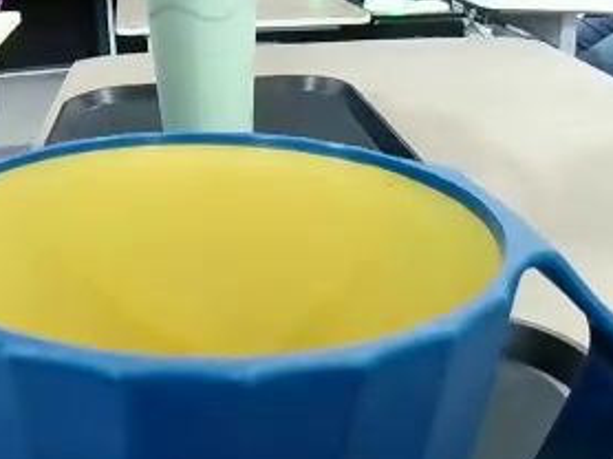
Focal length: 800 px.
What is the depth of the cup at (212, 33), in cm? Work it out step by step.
Actual size ≈ 7.3 cm
Opposite edges: (151, 33), (254, 33)
Apparent size = 254 - 151 = 103 px
Depth = focal length * actual size / apparent size = 800 * 7.3 / 103 = 56.7 cm
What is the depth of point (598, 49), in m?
2.30
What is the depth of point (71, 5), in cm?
439.0
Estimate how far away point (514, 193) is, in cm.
49.4
